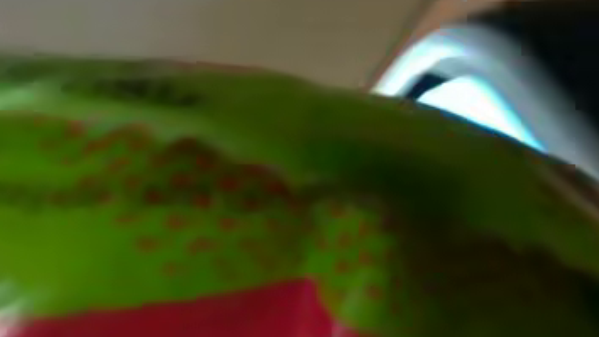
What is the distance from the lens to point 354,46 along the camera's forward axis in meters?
0.30

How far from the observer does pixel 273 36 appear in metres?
0.27

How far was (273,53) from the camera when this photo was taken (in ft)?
0.92

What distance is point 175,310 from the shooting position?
0.205 ft

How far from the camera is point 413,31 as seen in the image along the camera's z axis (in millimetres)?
310

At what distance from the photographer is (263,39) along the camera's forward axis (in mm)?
268
